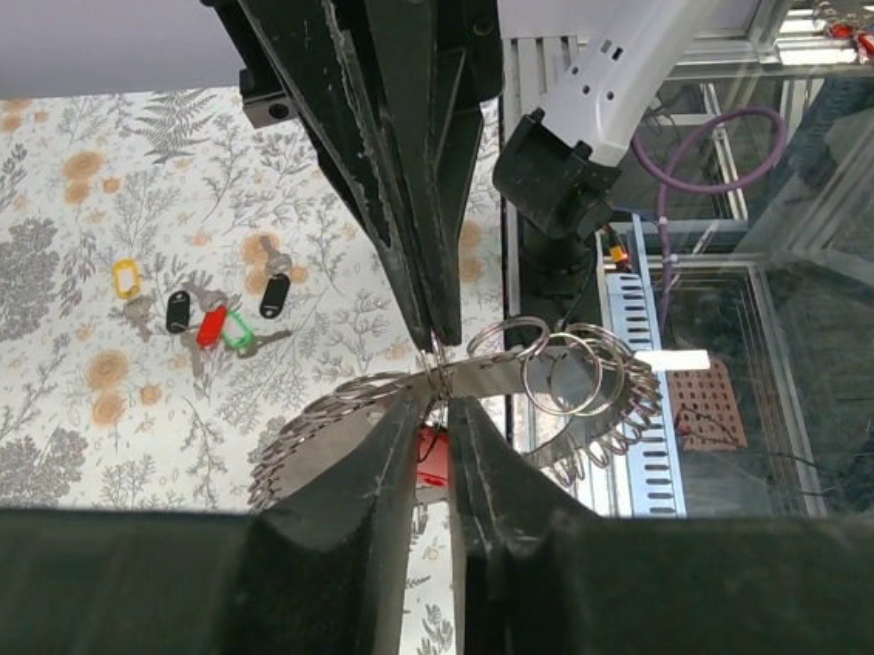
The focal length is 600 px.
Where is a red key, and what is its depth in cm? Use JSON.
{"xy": [212, 328], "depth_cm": 55.7}
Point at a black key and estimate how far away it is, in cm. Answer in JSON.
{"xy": [274, 300], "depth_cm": 56.9}
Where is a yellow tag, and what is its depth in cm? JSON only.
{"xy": [125, 269], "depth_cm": 60.6}
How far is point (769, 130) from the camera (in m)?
0.625
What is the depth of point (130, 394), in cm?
53.9
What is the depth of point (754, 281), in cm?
54.7
